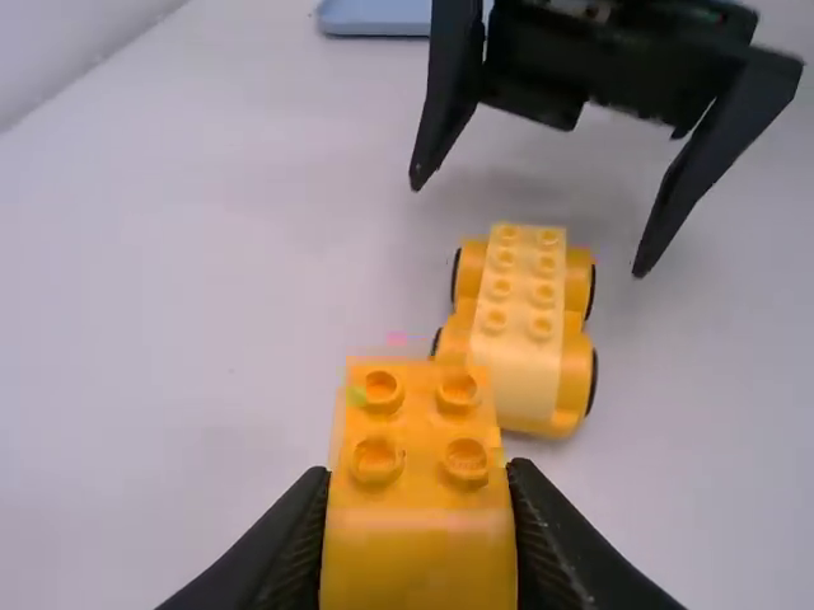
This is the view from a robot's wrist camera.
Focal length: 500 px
The distance between the camera and the yellow block seen at column 419, row 553 comes out to 0.080 metres.
